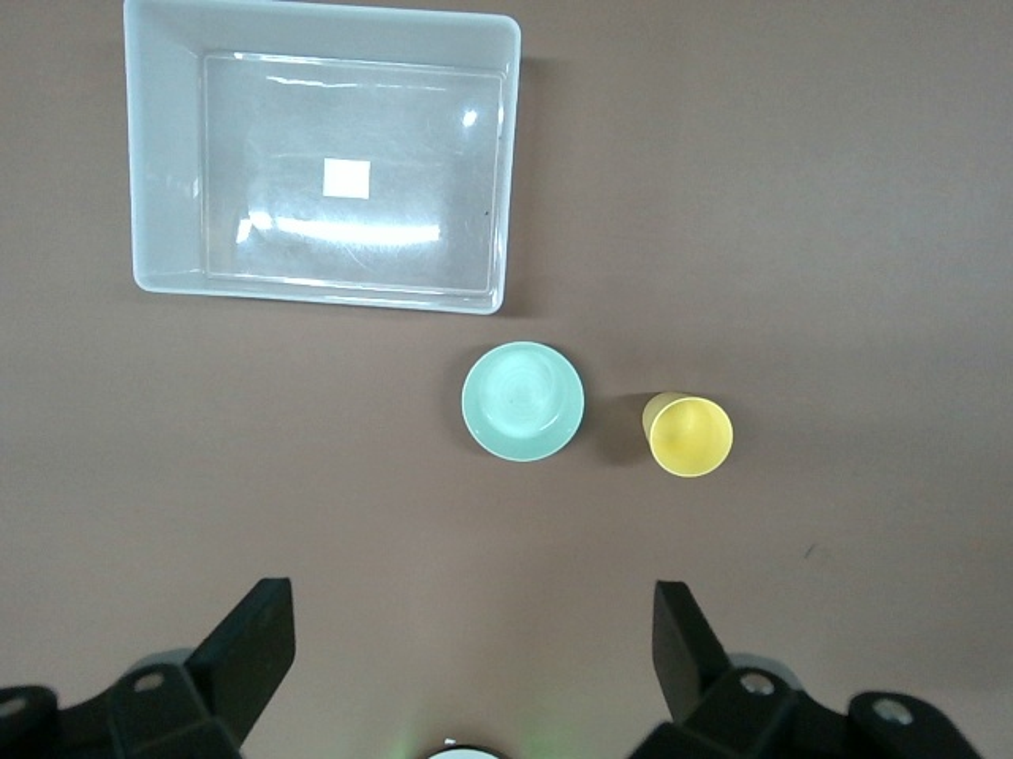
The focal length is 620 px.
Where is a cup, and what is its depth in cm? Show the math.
Position in the image: (690, 435)
Edges: (644, 435), (733, 435)
Size in pixels = 733 - 644 = 89 px
True size ≈ 8.3 cm
Depth = focal length · true size / size in pixels = 620 · 8.3 / 89 = 57.8 cm
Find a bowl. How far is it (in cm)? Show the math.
Position in the image: (523, 402)
Edges: (461, 401), (584, 401)
Size in pixels = 584 - 461 = 123 px
True size ≈ 12.5 cm
Depth = focal length · true size / size in pixels = 620 · 12.5 / 123 = 63.0 cm
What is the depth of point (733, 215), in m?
0.610
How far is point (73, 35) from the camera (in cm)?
58.0
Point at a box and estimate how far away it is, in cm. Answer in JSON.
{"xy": [160, 160], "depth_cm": 53.9}
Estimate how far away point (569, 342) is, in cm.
63.3
